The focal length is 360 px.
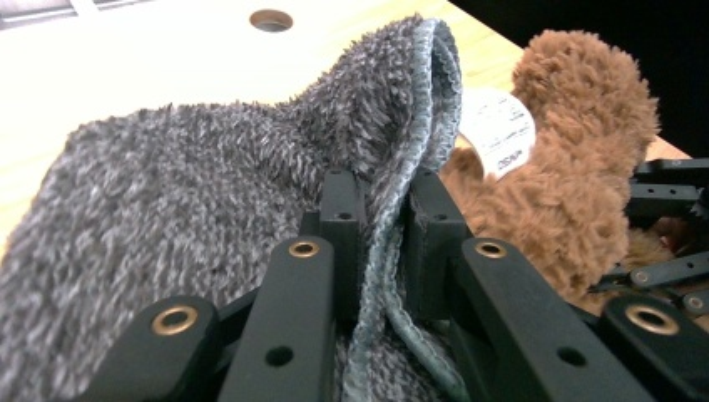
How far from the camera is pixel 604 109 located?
18.6 cm

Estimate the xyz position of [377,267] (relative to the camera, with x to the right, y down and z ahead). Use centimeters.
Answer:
(0.6, 1.6, 9.1)

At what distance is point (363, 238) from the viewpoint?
0.093m

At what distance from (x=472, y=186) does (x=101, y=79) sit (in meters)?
0.327

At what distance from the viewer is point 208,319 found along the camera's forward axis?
0.199 feet

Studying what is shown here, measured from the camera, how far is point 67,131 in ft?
0.907

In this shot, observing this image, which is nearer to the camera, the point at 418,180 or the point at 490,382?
the point at 490,382

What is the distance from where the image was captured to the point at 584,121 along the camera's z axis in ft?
0.607

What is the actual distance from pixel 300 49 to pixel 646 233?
34.2 centimetres

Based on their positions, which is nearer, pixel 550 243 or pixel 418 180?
pixel 418 180

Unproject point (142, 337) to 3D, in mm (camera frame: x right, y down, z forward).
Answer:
(-33, 21, 57)

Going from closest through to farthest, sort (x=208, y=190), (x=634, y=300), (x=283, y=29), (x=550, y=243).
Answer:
(x=634, y=300)
(x=208, y=190)
(x=550, y=243)
(x=283, y=29)

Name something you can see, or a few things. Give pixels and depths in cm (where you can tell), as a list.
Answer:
- bear [577, 143]: 18.0 cm
- white printed label [502, 133]
- pale wooden table [151, 57]: 34.0 cm
- fuzzy grey knitted garment [191, 193]

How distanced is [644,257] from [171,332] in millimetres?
270

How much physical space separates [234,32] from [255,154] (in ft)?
1.000

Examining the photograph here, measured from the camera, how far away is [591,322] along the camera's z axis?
0.219ft

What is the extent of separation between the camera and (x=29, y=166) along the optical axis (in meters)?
0.254

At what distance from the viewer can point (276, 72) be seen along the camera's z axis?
35.7cm
